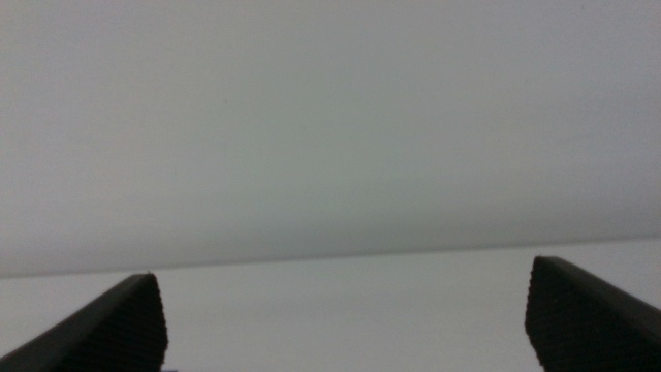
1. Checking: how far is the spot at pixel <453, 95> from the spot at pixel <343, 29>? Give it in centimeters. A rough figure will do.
16 centimeters.
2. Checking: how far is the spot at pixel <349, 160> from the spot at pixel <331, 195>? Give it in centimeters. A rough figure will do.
6 centimeters.
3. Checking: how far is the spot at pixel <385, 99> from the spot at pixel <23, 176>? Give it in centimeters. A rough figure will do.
50 centimeters.
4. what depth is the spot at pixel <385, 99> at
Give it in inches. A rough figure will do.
24 inches.
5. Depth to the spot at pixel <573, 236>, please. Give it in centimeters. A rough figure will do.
67 centimeters.
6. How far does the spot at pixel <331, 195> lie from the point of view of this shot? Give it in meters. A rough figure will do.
0.65 meters.
